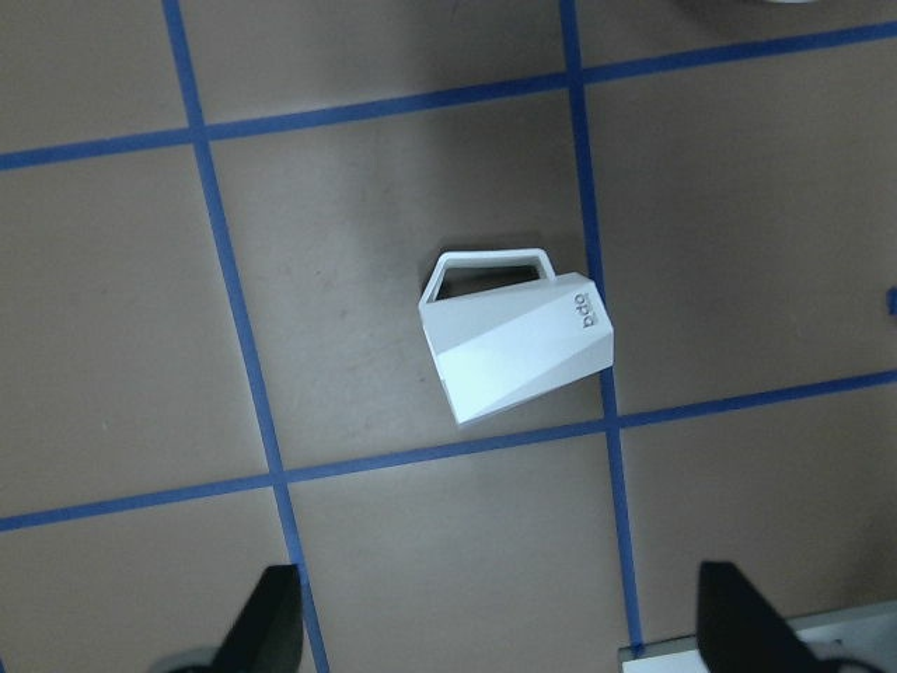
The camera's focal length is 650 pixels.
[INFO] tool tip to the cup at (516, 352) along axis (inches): 8.7
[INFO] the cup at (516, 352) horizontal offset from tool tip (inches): right by 1.0
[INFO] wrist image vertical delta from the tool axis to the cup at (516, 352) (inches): up by 1.0
